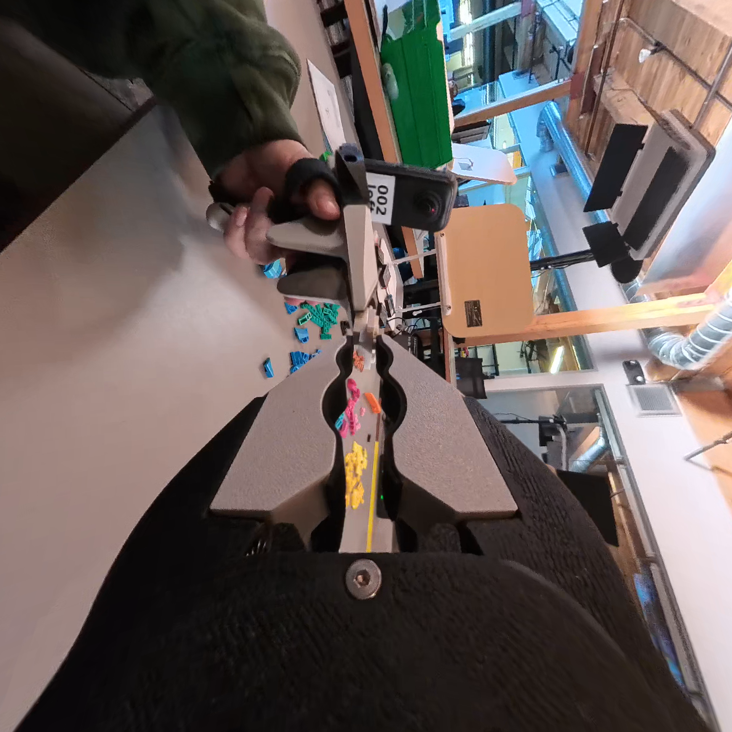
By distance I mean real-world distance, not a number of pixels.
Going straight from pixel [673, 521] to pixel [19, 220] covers 448 centimeters.
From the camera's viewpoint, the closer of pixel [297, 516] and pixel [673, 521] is pixel [297, 516].
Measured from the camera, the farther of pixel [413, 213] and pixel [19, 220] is pixel [413, 213].
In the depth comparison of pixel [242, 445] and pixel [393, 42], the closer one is pixel [242, 445].
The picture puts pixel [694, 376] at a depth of 338 centimeters.
